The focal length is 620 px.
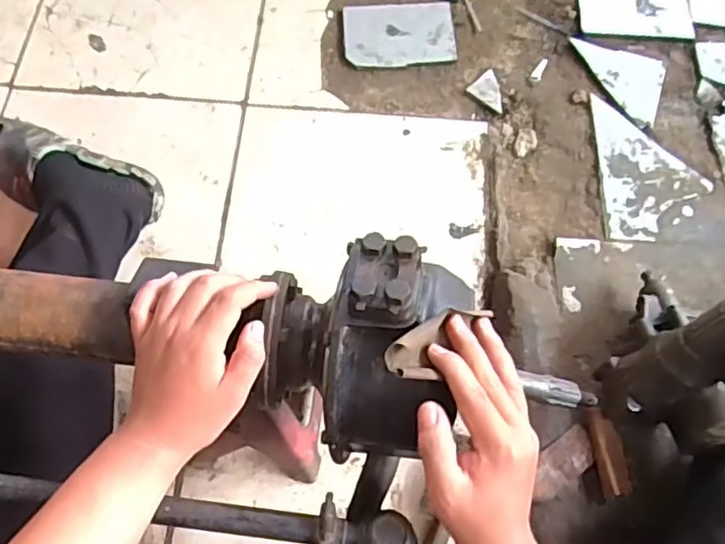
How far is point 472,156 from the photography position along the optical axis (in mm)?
987

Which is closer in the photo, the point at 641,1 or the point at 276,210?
the point at 276,210

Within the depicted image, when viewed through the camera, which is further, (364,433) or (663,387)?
(663,387)

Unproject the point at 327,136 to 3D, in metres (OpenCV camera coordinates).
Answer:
(-0.057, -0.215, 0.996)

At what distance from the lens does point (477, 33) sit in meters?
1.09

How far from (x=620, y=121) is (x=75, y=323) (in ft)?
2.83

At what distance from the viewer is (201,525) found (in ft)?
1.50

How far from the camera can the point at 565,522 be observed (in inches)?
29.32

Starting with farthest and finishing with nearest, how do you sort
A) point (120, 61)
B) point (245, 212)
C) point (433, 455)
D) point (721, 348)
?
point (120, 61)
point (245, 212)
point (721, 348)
point (433, 455)

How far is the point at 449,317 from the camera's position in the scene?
475mm

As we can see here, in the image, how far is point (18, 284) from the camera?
1.733 ft

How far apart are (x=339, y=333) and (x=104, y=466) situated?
0.20 metres

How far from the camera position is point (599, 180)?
0.97 m

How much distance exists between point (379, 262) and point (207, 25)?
2.523ft

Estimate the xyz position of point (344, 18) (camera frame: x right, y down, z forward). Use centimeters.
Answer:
(-3.4, -43.8, 108.7)

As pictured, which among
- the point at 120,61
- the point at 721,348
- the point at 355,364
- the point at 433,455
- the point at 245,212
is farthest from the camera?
the point at 120,61

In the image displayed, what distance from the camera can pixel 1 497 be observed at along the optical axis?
453 millimetres

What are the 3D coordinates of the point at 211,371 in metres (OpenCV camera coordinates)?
(-0.116, 0.076, 0.464)

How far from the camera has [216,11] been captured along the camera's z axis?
107.7 centimetres

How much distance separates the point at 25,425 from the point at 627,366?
2.196 feet

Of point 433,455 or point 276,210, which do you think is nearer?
point 433,455

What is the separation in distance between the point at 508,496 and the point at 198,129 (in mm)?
776

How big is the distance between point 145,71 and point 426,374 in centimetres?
82.8
